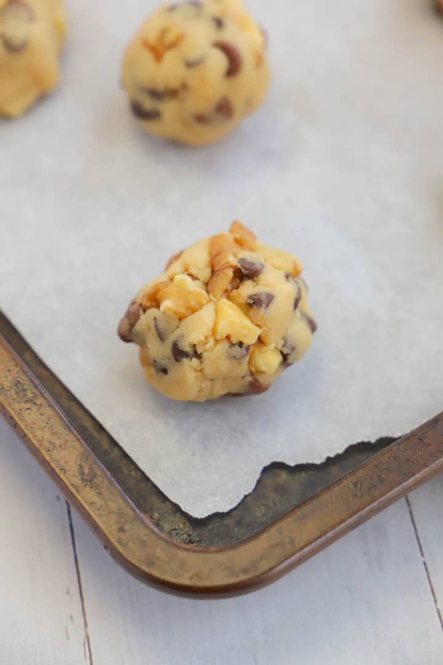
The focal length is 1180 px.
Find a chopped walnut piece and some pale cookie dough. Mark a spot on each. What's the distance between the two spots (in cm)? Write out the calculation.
Chopped walnut piece: at (182, 297), depth ≈ 26.4 cm
Pale cookie dough: at (220, 318), depth ≈ 26.1 cm
Offset in the image plane ≈ 1.0 cm
Depth offset = 26.4 − 26.1 = 0.3 cm
Total distance = √(offset in the image plane² + depth offset²) = √(1.0² + 0.3²) = 1.0 cm
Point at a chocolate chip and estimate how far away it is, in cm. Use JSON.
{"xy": [130, 321], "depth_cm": 27.2}
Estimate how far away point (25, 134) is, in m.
0.325
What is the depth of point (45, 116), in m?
0.328
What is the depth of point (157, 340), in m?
0.269
